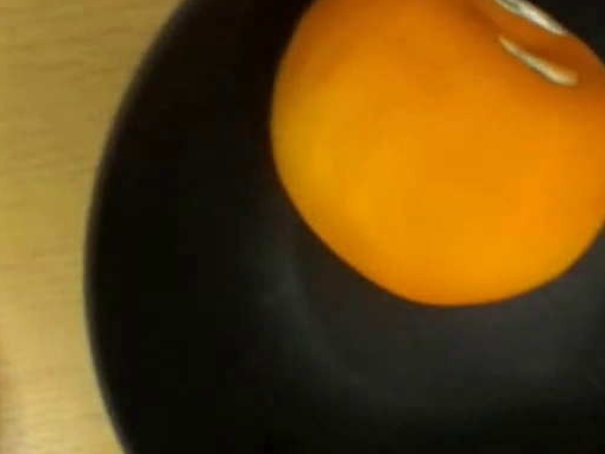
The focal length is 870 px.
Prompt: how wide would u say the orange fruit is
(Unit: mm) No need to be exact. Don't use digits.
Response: Seventy-eight millimetres

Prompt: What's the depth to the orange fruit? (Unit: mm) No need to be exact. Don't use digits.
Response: One hundred seventy-four millimetres

